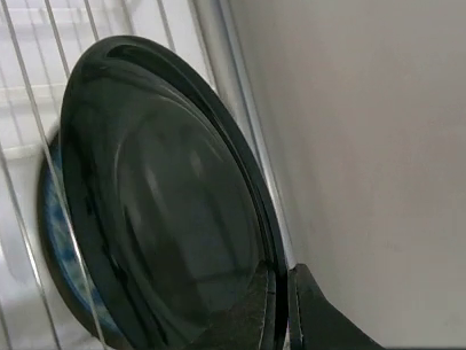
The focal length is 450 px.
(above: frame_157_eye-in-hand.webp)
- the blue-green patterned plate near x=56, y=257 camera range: 32 cm.
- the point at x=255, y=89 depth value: 47 cm.
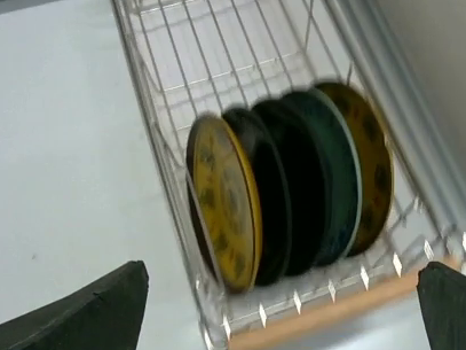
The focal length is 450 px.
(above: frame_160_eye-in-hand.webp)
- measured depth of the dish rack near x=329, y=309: 24 cm.
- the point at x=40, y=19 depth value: 58 cm.
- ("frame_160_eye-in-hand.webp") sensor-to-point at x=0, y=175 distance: 50 cm.
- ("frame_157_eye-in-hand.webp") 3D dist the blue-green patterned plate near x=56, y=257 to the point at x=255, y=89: 25 cm.
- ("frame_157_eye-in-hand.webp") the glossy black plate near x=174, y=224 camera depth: 19 cm.
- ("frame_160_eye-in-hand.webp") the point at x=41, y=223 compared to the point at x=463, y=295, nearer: The point at x=463, y=295.
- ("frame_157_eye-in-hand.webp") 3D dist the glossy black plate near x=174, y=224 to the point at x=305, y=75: 26 cm.
